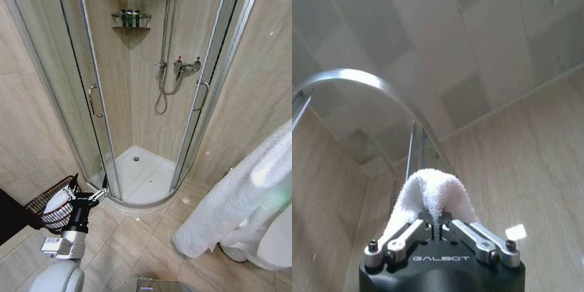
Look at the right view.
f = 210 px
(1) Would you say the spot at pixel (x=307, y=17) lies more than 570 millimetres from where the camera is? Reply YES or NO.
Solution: YES
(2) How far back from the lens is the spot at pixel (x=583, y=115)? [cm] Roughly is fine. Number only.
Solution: 121
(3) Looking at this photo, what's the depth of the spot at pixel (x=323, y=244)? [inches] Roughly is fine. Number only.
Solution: 52
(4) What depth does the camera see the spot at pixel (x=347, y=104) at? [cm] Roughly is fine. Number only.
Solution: 149
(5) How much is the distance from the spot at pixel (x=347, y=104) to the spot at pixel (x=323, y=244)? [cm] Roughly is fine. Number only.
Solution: 76
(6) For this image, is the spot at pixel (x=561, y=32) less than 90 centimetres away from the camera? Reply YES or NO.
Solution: NO
